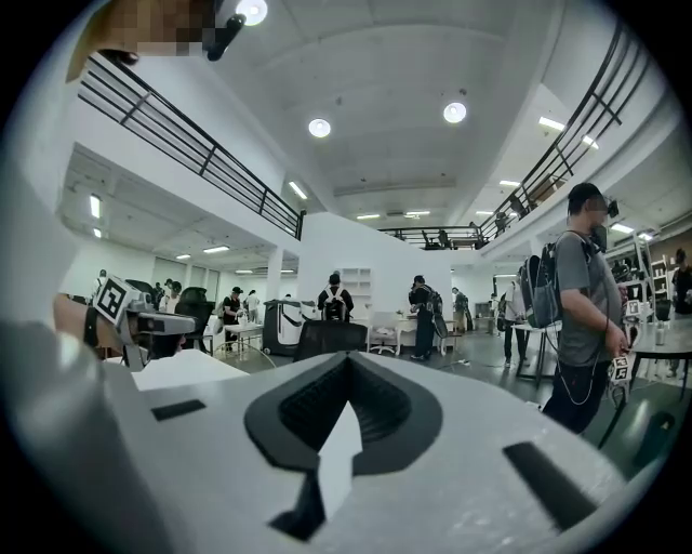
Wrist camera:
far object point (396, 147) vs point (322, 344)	point (396, 147)
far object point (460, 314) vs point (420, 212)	point (420, 212)
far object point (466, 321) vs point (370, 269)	point (466, 321)
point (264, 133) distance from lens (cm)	318
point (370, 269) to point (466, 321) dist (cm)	444
